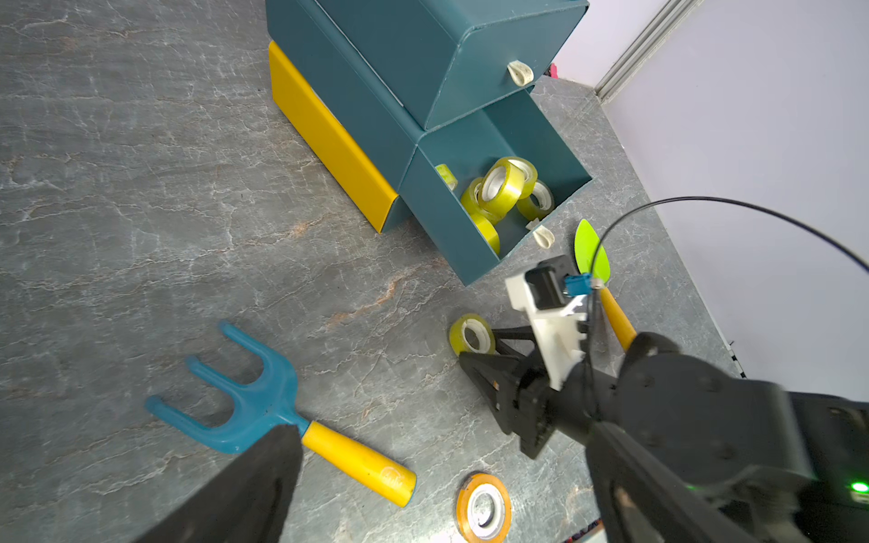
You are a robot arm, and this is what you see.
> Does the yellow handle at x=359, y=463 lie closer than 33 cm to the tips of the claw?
Yes.
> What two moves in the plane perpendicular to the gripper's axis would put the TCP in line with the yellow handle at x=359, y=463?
Left: 6.4 cm, down: 15.7 cm.
